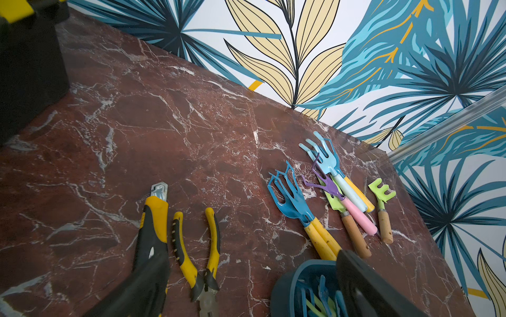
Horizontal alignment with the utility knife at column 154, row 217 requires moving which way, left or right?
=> left
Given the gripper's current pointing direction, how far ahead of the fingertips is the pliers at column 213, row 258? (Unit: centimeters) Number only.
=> 8.7
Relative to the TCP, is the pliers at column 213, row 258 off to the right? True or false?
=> false
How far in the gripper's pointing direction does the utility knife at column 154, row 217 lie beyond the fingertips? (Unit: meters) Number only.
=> 0.101
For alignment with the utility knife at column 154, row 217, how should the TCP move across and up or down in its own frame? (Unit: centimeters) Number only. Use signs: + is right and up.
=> -12.0, -7.1
